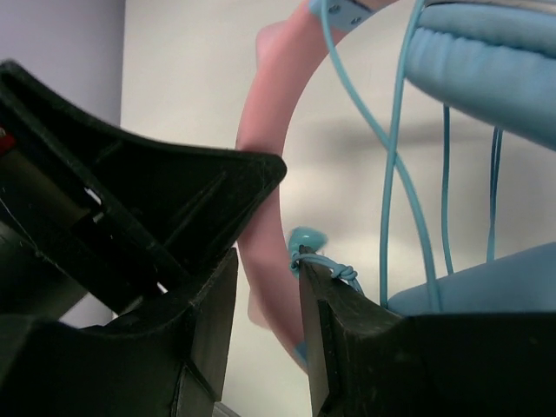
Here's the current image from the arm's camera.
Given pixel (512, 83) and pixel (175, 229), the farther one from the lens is pixel (175, 229).
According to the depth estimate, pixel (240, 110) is 36.9 cm from the camera.
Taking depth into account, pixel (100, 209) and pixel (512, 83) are 12.7 cm apart.
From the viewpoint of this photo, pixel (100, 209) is 11.9 cm away.
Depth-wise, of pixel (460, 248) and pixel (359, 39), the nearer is pixel (460, 248).
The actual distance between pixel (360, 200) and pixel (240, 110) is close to 17.6 cm.
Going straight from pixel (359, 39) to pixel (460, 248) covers 17.7 cm.
